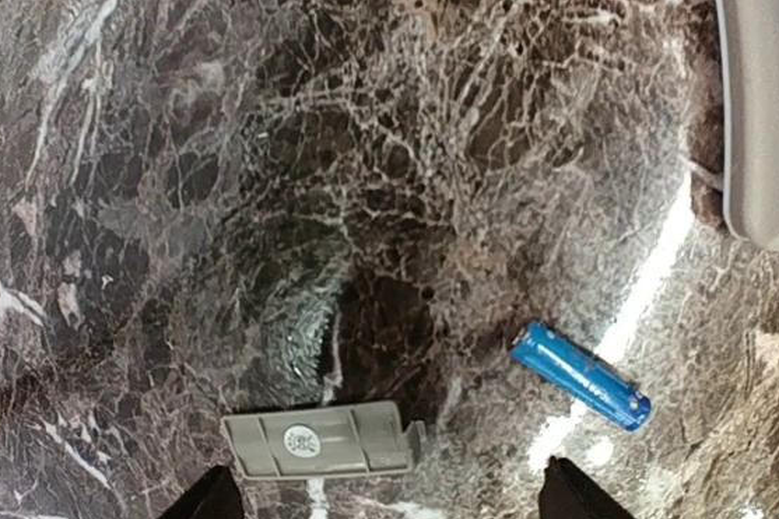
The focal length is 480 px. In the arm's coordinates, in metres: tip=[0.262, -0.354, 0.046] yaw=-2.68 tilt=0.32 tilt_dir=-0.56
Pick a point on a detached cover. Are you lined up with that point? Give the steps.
Detached cover: pixel (316, 441)
Where the gripper would land: (410, 421)
Gap right in the picture ≈ -0.027 m
Gap up in the picture ≈ -0.010 m
Picture right, in the arm's axes = (cos(yaw), sin(yaw)) = (cos(-2.68), sin(-2.68)) = (-0.895, -0.445)
Picture up, in the arm's axes = (-sin(yaw), cos(yaw)) = (0.445, -0.895)
Move = gap right · picture right + gap up · picture up = -0.027 · (-0.895, -0.445) + (-0.010) · (0.445, -0.895) = (0.020, 0.021) m
New position = tip + move = (0.262, -0.354) + (0.020, 0.021) = (0.282, -0.333) m
Distance to move = √(0.020² + 0.021²) = 0.029 m
Lined up (within 0.02 m)? 0.029 ≥ 0.02, so no
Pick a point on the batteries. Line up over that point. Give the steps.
Batteries: pixel (582, 375)
Where the gripper would land: (410, 421)
Gap right in the picture ≈ 0.043 m
Gap up in the picture ≈ 0.018 m
Picture right, in the arm's axes = (cos(yaw), sin(yaw)) = (cos(-2.68), sin(-2.68)) = (-0.895, -0.445)
Picture up, in the arm's axes = (-sin(yaw), cos(yaw)) = (0.445, -0.895)
Move = gap right · picture right + gap up · picture up = 0.043 · (-0.895, -0.445) + 0.018 · (0.445, -0.895) = (-0.030, -0.035) m
New position = tip + move = (0.262, -0.354) + (-0.030, -0.035) = (0.232, -0.389) m
Distance to move = √((-0.030)² + (-0.035)²) = 0.046 m
Lined up to begin with (within 0.02 m)? 0.046 ≥ 0.02, so no
